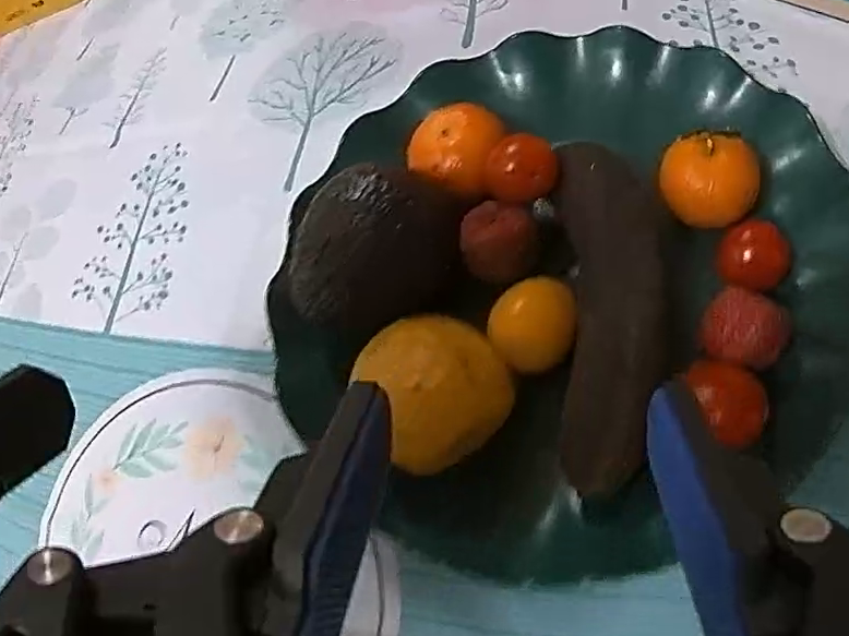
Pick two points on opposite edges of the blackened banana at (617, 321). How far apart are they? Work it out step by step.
True span ≈ 3.1 cm
Opposite edges: (577, 322), (670, 321)
Apparent span = √((670 - 577)² + (322 - 321)²) = 93 px
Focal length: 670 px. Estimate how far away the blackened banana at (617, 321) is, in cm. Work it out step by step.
Distance from the camera = focal length × true span / apparent span = 670 × 3.1 / 93 = 22.3 cm
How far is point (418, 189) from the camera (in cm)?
24.5
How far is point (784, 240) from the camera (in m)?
0.23
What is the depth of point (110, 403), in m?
0.28
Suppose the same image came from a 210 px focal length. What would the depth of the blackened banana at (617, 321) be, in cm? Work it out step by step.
Distance from the camera = focal length × true span / apparent span = 210 × 3.1 / 93 = 7.0 cm
